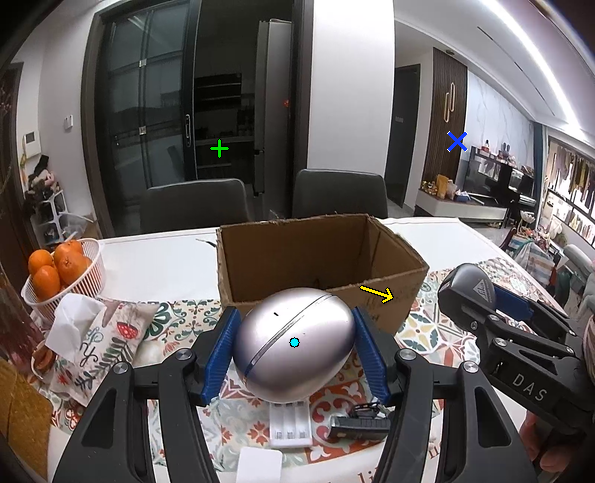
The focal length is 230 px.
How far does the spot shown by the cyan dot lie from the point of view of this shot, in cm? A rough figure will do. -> 9 cm.
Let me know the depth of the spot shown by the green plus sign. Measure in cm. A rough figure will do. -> 285 cm.
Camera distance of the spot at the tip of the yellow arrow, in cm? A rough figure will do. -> 24 cm.
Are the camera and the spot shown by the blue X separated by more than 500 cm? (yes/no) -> No.
